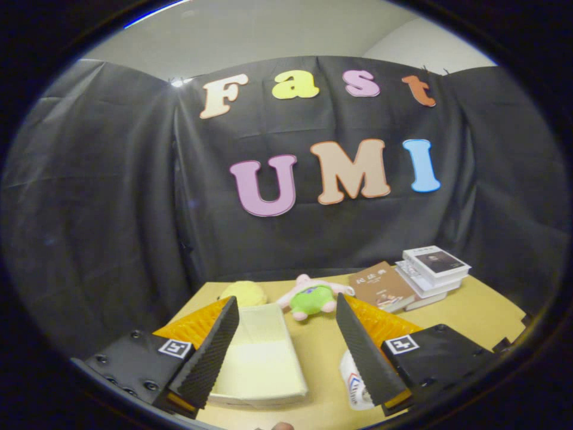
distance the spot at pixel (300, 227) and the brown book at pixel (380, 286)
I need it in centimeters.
about 50.0 centimeters
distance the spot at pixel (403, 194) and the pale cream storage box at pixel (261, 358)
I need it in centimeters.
about 96.4 centimeters
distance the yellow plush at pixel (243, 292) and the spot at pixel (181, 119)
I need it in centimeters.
about 108.9 centimeters
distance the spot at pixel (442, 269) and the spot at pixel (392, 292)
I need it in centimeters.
about 21.3 centimeters
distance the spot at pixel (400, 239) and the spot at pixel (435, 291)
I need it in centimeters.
about 47.8 centimeters
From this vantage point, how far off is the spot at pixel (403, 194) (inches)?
about 33.4 inches
